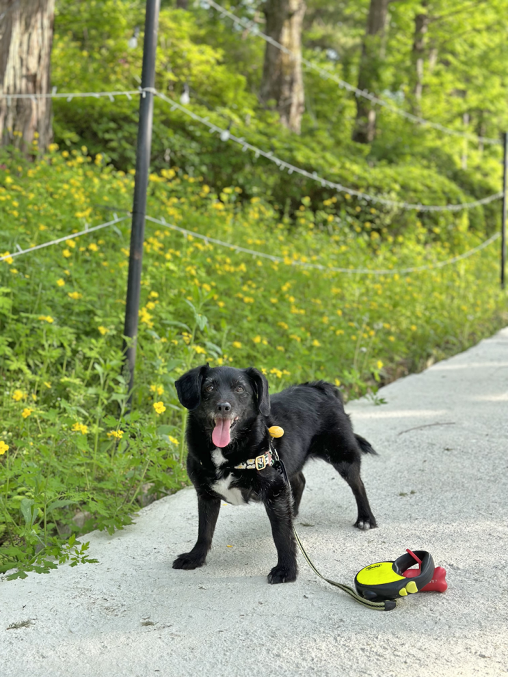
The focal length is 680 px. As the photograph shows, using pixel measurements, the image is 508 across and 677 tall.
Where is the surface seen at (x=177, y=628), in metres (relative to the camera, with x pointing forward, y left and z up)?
(2.49, 0.28, -1.06)

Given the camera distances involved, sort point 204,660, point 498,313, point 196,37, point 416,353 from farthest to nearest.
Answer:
point 196,37
point 498,313
point 416,353
point 204,660

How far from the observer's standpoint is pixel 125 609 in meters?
2.63

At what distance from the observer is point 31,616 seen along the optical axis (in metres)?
2.57

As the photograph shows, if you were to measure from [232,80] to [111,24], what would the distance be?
2463mm

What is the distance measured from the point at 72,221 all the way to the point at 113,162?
14.7 ft

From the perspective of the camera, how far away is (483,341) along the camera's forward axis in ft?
26.4

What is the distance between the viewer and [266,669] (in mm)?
2234

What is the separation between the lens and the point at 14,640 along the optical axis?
2420mm

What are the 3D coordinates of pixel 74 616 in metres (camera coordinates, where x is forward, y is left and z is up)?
(2.58, 0.68, -1.05)

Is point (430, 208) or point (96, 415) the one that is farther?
point (430, 208)

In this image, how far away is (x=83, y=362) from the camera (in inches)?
195

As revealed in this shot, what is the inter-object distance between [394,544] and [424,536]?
0.60ft

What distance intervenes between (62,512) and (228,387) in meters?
1.22

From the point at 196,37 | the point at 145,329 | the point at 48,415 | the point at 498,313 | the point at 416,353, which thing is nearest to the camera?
the point at 48,415

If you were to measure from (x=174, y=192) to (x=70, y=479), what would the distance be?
6711 millimetres

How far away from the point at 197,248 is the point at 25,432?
361cm

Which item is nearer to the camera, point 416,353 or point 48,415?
point 48,415

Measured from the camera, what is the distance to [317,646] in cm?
236

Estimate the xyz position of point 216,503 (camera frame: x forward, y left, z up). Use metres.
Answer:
(3.05, 0.17, -0.74)

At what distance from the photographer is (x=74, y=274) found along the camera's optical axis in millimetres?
5297

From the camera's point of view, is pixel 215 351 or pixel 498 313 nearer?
pixel 215 351

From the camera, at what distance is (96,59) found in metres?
12.3
